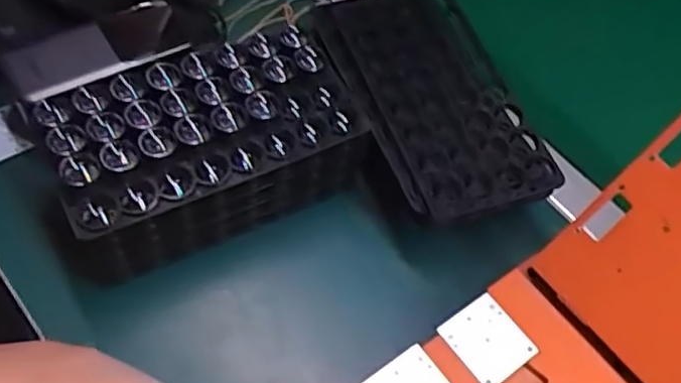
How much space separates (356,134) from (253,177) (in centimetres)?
7.3

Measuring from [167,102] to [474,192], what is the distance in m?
0.201

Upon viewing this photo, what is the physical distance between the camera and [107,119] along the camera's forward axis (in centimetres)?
41.3

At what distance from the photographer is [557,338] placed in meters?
0.427

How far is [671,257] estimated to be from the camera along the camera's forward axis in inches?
15.79

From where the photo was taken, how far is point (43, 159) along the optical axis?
1.614 ft

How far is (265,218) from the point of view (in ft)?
1.472

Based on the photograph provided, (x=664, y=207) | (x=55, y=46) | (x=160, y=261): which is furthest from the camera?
(x=55, y=46)

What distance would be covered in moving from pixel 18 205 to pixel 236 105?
0.164m

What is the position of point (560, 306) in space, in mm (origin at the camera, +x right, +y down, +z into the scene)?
(138, 72, 432)

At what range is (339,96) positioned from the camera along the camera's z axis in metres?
0.464

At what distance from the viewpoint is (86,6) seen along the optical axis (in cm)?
51.0

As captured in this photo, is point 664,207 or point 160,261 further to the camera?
point 160,261

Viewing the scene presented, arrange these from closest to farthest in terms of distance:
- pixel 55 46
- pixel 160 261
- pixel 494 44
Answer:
pixel 160 261, pixel 55 46, pixel 494 44

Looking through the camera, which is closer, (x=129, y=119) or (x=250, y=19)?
(x=129, y=119)

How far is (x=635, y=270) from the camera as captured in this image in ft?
1.349

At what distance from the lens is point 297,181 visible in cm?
43.9

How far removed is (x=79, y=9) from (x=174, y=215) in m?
0.196

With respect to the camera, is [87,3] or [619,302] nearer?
[619,302]

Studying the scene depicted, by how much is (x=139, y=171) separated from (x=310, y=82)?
0.421ft

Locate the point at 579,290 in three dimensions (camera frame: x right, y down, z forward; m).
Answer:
(0.148, 0.061, 0.427)

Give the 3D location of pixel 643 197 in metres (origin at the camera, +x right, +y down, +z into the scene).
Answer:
(0.178, 0.003, 0.406)

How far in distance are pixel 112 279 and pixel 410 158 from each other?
20.5cm
